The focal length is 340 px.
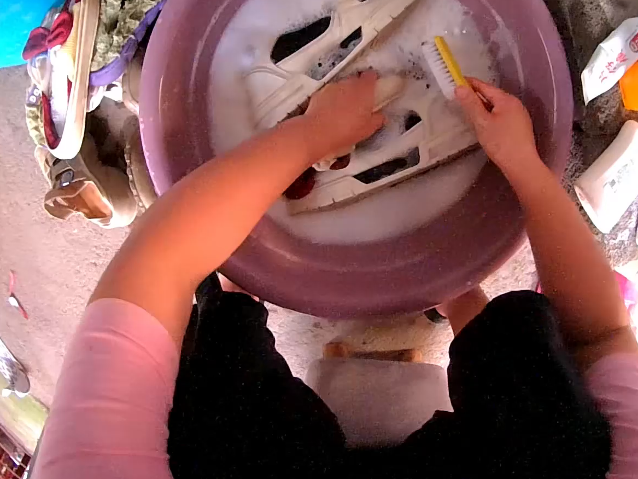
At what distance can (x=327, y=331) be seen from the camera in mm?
602

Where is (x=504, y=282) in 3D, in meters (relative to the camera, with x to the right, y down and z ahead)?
(0.347, 0.086, 0.560)

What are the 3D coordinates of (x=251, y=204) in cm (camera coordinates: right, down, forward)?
(-5.6, -2.8, 27.4)

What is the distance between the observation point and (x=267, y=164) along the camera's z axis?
0.908 feet

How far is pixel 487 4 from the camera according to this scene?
27.4 cm

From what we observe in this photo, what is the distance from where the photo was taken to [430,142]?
37.0 cm

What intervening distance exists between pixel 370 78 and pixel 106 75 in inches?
13.05

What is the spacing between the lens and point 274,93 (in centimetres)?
35.6

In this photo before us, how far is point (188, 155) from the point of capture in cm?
35.9

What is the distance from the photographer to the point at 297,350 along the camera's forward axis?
2.064ft

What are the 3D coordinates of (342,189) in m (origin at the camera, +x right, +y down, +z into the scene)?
(0.028, -0.058, 0.389)

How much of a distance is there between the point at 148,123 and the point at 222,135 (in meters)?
0.10

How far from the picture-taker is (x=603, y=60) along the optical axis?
0.689ft

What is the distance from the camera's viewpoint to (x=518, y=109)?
279 mm

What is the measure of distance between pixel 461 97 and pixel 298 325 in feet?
1.52

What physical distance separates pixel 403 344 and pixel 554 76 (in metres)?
0.52
